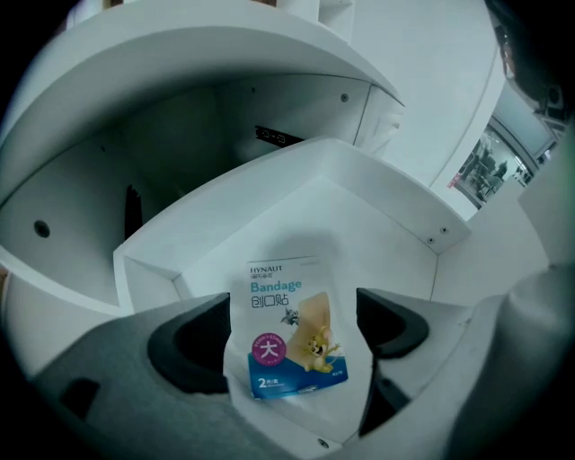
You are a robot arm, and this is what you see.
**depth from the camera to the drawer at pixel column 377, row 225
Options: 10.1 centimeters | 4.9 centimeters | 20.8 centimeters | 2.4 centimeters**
20.8 centimeters

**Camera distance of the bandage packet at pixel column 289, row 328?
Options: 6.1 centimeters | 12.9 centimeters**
12.9 centimeters

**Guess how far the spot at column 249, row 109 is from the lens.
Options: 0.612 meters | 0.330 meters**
0.330 meters

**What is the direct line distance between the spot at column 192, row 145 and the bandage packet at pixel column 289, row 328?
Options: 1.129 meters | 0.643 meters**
0.643 meters

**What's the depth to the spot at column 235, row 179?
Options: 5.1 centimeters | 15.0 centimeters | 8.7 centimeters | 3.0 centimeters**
15.0 centimeters

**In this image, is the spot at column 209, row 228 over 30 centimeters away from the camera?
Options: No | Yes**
No

